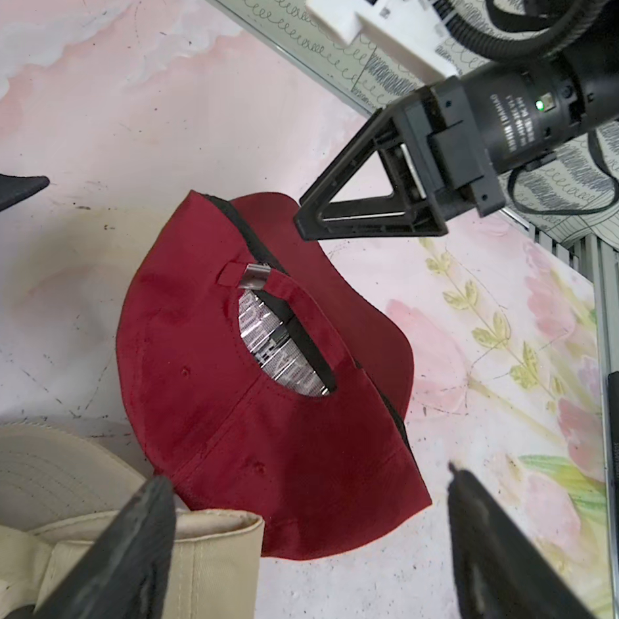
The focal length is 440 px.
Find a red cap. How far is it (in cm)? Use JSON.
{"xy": [273, 451], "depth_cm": 27.6}
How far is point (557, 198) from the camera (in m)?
0.63
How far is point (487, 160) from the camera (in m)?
0.21
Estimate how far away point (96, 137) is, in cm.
37.5
